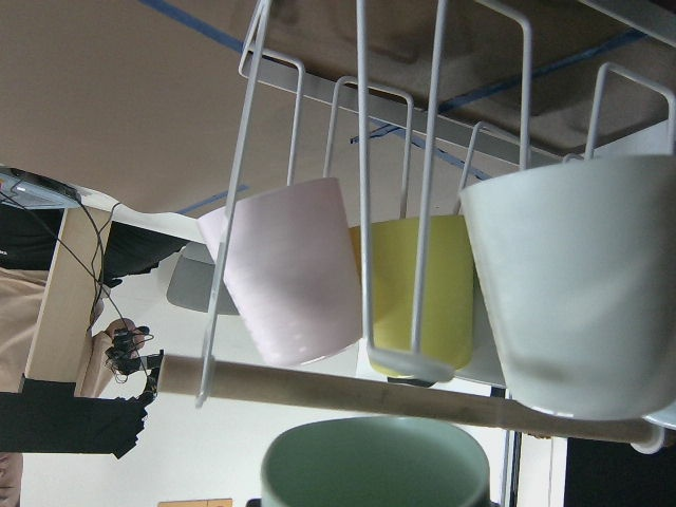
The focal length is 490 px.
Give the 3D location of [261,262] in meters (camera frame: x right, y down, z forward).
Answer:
(-0.035, 0.003, 0.223)

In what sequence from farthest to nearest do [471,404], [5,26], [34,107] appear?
[34,107] → [5,26] → [471,404]

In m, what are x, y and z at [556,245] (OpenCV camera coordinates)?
(0.070, -0.003, 0.158)

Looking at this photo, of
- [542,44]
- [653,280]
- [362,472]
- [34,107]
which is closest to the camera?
[653,280]

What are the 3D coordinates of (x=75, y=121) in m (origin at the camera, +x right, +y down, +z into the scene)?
(-0.211, -0.108, 0.393)

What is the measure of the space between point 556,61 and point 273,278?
0.173 metres

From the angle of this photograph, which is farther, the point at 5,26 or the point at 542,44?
the point at 5,26

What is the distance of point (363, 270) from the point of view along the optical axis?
16.5 cm

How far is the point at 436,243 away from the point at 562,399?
10.4cm

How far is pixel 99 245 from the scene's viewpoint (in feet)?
3.793

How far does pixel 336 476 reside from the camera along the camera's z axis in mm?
171

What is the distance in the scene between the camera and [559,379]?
161mm

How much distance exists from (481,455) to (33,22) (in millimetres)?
305

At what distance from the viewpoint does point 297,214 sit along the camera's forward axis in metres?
0.222

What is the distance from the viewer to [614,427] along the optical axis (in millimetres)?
235

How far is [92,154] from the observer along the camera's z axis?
0.464m

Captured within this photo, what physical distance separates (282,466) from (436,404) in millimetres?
73

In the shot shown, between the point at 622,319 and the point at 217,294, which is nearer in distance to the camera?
the point at 622,319

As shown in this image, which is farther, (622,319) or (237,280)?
(237,280)

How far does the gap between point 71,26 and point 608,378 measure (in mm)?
303

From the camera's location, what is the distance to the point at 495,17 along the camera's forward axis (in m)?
0.216

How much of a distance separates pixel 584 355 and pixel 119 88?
31.6 centimetres

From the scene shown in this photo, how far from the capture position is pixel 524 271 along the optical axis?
0.166 metres
